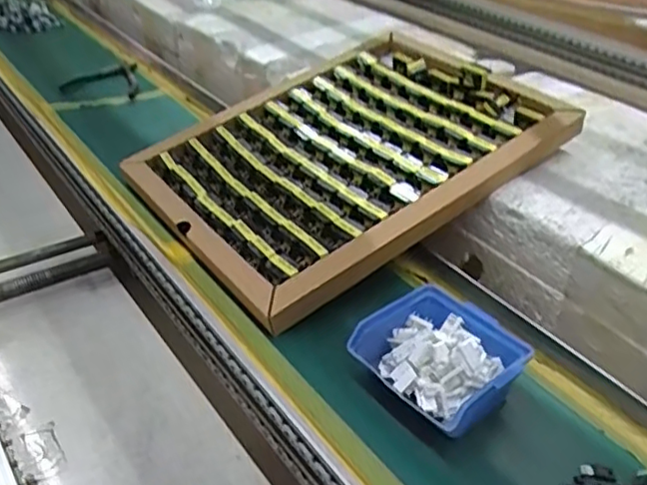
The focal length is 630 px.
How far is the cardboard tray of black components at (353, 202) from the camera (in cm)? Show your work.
Edge pixels: (259, 322), (582, 108)
Real size ≈ 39.8 cm
Size in pixels = √((582 - 259)² + (322 - 108)²) = 387 px
Depth = focal length × real size / size in pixels = 630 × 39.8 / 387 = 64.8 cm
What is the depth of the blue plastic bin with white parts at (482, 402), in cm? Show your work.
Edge pixels: (378, 310), (499, 406)
Real size ≈ 11.4 cm
Size in pixels = √((499 - 378)² + (406 - 310)²) = 154 px
Depth = focal length × real size / size in pixels = 630 × 11.4 / 154 = 46.6 cm
